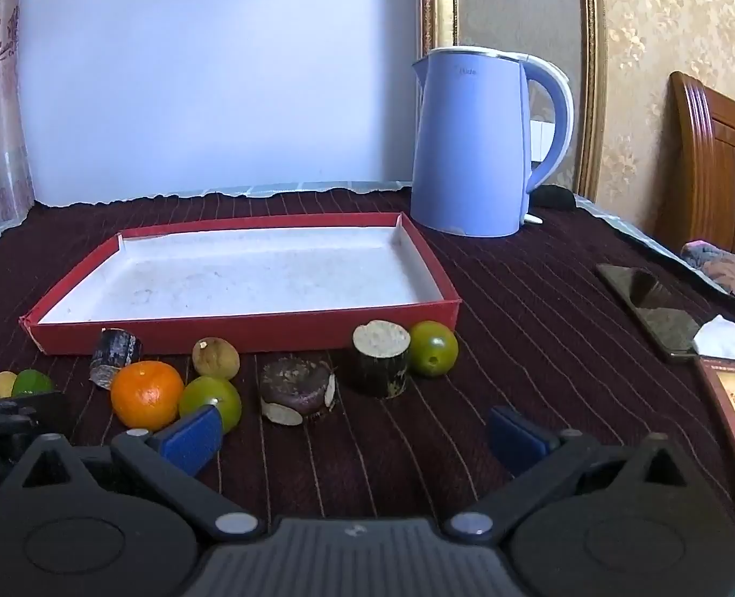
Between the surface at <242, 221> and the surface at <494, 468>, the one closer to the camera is the surface at <494, 468>.
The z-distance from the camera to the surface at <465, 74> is 39.8 cm.
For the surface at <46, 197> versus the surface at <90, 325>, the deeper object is the surface at <46, 197>.
